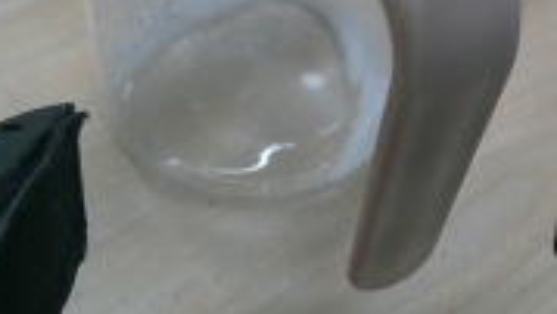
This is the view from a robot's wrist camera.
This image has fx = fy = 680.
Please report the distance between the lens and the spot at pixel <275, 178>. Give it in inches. 6.6 in
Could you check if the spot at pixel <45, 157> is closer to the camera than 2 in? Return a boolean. False
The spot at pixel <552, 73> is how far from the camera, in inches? 7.7 in
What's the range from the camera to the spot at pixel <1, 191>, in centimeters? 7.5 cm
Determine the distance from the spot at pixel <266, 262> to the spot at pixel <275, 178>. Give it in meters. 0.022 m
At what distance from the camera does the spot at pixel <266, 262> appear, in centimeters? 15.4 cm
